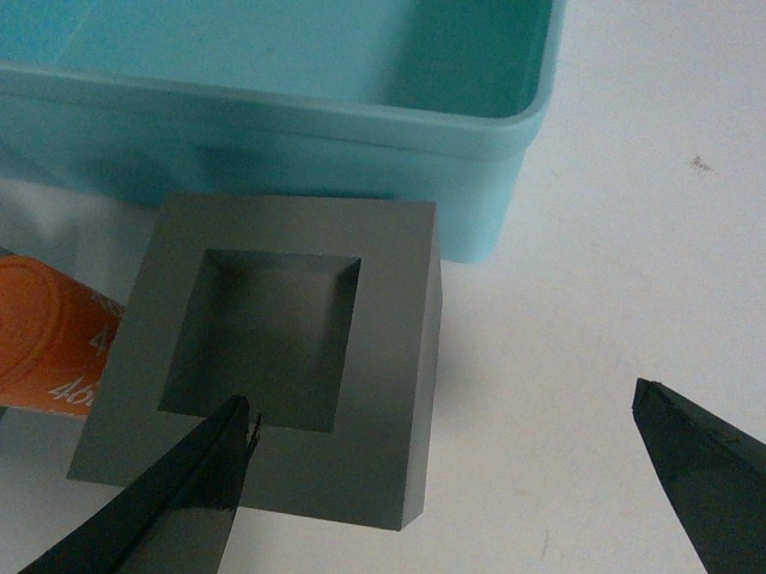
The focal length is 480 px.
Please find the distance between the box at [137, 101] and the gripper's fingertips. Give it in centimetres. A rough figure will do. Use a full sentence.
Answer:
The distance separating the box at [137, 101] from the fingertips is 13 cm.
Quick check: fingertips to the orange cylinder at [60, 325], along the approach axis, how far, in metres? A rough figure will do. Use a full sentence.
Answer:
For the fingertips to be even with the orange cylinder at [60, 325], the arm must advance 0.05 m.
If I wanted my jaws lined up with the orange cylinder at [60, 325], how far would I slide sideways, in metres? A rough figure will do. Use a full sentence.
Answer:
To be in line with the orange cylinder at [60, 325], the fingertips should slide 0.11 m left.
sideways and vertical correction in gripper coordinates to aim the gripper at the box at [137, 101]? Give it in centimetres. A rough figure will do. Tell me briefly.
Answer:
Move the gripper 9 cm left and 5 cm up.
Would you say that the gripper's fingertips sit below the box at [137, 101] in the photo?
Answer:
Yes.
